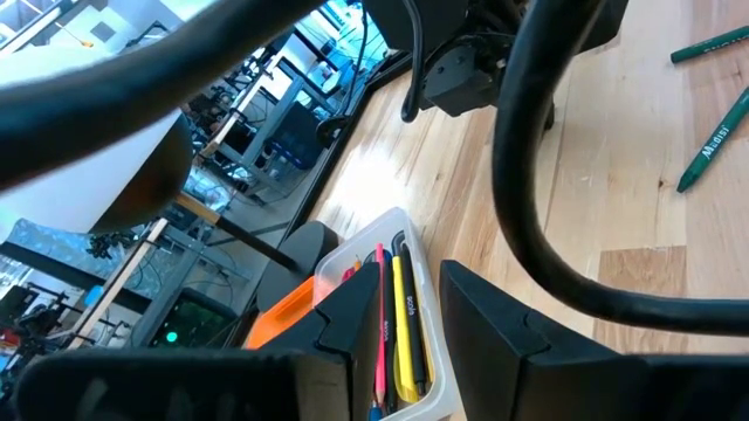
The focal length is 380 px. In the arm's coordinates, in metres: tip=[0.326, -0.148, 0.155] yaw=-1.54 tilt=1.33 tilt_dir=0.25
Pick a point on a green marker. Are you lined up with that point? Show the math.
Green marker: at (732, 121)
Spot straight below the gripper: below the image
Offset right in the image ≈ 0.147 m
Offset up in the image ≈ 0.150 m
Image right, in the arm's axes = (cos(yaw), sin(yaw)) = (cos(-1.54), sin(-1.54)) = (0.031, -1.000)
Image up, in the arm's axes = (-sin(yaw), cos(yaw)) = (1.000, 0.031)
Move = offset right * image right + offset up * image up = 0.147 * (0.031, -1.000) + 0.150 * (1.000, 0.031) = (0.155, -0.142) m
Goal = tip + move = (0.326, -0.148) + (0.155, -0.142) = (0.481, -0.290) m
Length of the move = sqrt(0.155^2 + (-0.142)^2) = 0.210 m
Lined up (within 0.02 m)? 0.210 >= 0.02, so no
